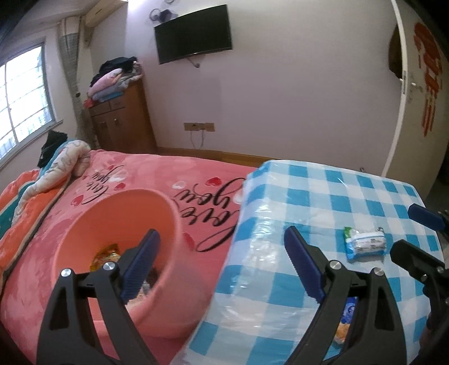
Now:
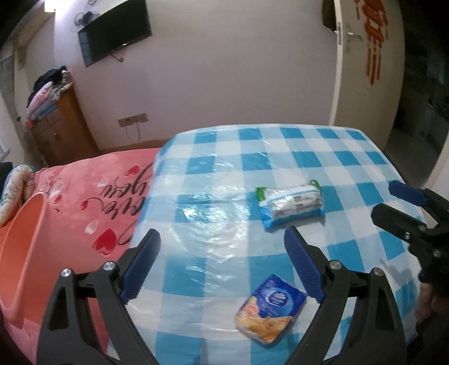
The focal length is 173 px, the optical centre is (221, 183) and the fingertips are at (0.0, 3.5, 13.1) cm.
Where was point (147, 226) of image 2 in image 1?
[256, 243]
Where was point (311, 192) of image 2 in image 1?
[381, 237]
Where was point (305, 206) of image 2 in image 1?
[376, 247]
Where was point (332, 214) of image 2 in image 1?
[388, 256]
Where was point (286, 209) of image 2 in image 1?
[364, 247]
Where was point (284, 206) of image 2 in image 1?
[364, 245]
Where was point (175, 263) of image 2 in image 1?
[281, 279]
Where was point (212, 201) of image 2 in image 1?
[311, 232]
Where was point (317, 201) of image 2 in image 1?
[383, 245]
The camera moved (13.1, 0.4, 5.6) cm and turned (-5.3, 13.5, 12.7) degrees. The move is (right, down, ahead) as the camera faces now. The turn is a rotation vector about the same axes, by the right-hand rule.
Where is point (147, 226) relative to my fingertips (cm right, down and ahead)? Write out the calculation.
Same point in image 1: (256, 243)
Lens distortion: too large to triangulate
Depth ≈ 25.8 cm
Right of the camera ≈ -12.1 cm
Down from the camera ≈ 7.0 cm
From the fingertips = (right, down, depth) − fingertips = (-12.1, 7.0, 25.8) − (0.0, 3.5, 13.1) = (-12.1, 3.5, 12.7) cm
Would closing now pinch that exact spot? no
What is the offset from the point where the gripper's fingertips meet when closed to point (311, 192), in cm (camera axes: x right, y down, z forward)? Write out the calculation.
Same point in image 1: (381, 237)
Lens distortion: too large to triangulate
Depth ≈ 23.0 cm
Right of the camera ≈ 13.2 cm
Down from the camera ≈ 1.3 cm
From the fingertips = (right, down, depth) − fingertips = (13.2, 1.3, 23.0) − (0.0, 3.5, 13.1) = (13.2, -2.2, 9.9) cm
Would closing now pinch that exact spot? no
